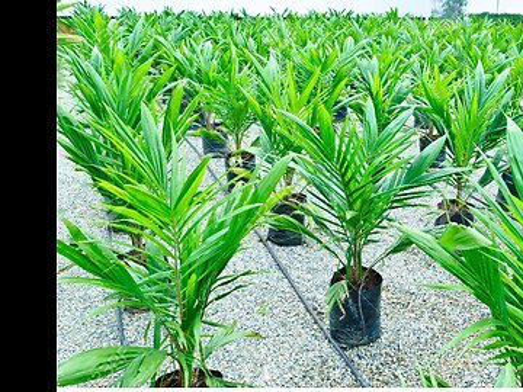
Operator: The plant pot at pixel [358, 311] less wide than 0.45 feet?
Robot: No.
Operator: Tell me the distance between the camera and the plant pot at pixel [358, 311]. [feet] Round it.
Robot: 13 feet.
